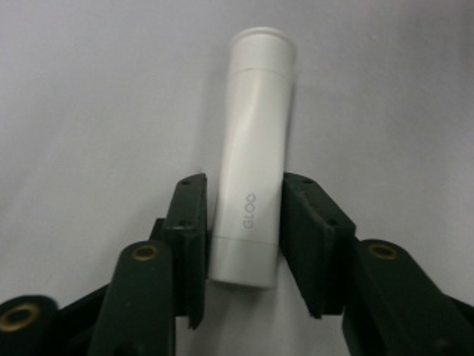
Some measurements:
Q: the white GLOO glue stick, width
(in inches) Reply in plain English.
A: Close to 0.7 inches.
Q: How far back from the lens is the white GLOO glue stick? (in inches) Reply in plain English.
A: Depth: 3.1 inches.
